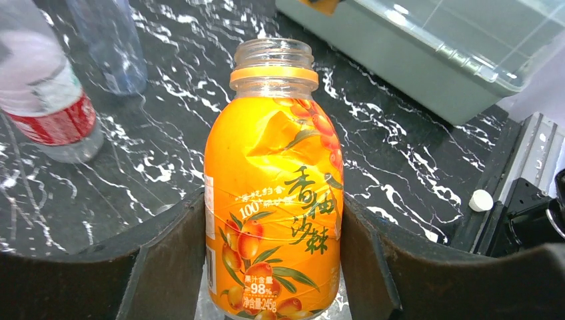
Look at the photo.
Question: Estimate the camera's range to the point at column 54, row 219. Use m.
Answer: 0.287 meters

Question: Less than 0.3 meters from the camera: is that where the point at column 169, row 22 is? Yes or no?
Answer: No

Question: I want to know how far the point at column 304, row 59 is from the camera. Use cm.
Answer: 12.2 centimeters

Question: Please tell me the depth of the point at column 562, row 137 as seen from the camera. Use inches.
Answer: 21.0 inches

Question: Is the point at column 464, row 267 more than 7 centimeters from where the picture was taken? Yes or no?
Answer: No

